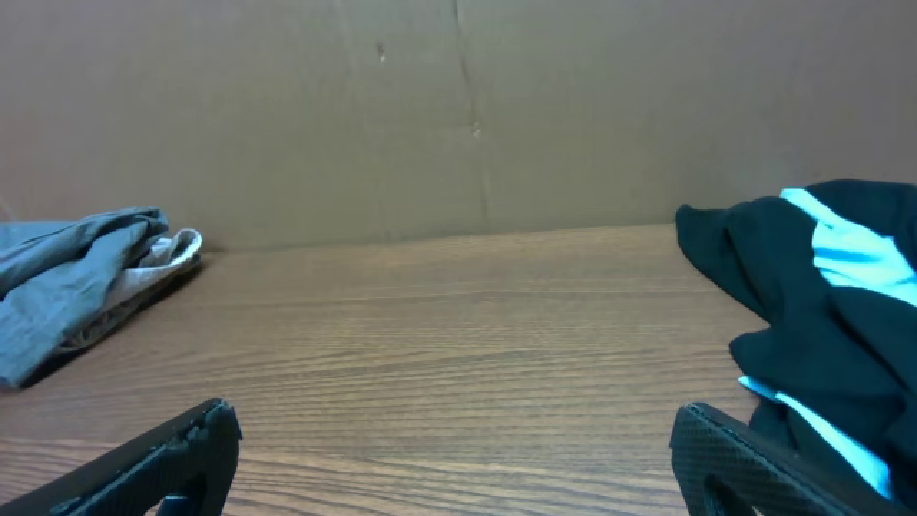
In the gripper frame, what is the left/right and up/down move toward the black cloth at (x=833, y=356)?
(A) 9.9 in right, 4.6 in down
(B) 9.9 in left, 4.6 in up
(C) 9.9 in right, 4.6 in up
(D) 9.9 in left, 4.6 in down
A
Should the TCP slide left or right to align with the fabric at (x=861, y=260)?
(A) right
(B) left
A
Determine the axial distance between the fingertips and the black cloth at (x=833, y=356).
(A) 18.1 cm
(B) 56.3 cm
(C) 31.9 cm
A
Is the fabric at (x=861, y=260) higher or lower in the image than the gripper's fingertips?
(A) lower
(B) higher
B
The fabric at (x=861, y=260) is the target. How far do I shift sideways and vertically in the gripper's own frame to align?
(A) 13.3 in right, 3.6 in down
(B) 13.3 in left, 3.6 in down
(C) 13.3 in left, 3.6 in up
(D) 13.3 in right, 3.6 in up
A
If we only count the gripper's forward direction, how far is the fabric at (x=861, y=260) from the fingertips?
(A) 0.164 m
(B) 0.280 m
B
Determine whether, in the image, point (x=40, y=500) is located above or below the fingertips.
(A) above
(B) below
B
